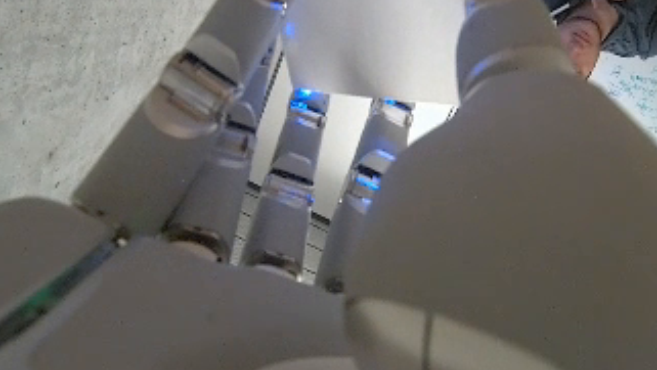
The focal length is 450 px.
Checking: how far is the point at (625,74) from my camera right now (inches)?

It's roughly 70.9 in from the lens.

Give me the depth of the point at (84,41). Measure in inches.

Estimated at 28.3 in.

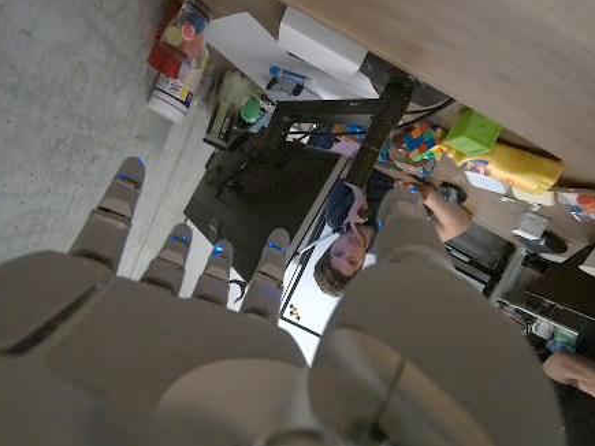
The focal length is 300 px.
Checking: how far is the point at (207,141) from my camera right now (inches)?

It's roughly 37.9 in from the lens.

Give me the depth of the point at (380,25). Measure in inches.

Estimated at 15.4 in.

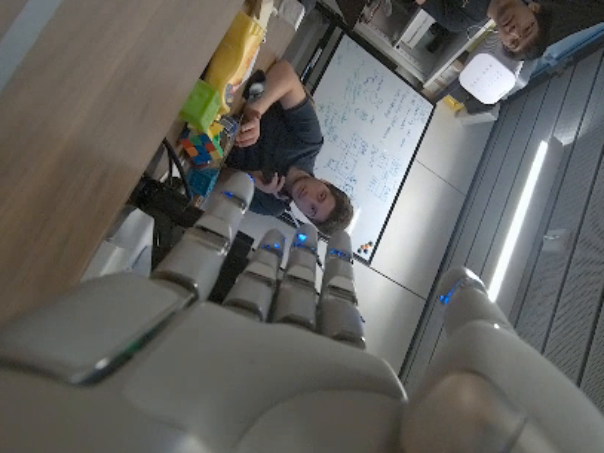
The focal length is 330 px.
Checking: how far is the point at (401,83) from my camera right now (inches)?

It's roughly 87.7 in from the lens.

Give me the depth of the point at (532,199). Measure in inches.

Estimated at 67.3 in.

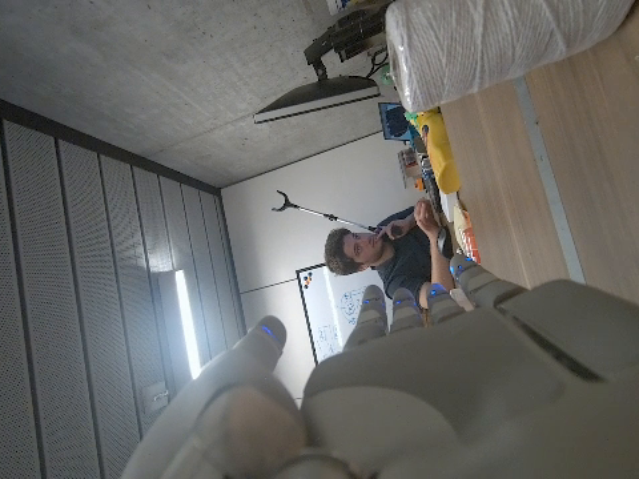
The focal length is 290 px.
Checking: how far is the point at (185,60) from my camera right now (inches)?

It's roughly 52.2 in from the lens.

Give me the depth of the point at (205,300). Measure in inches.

Estimated at 84.2 in.

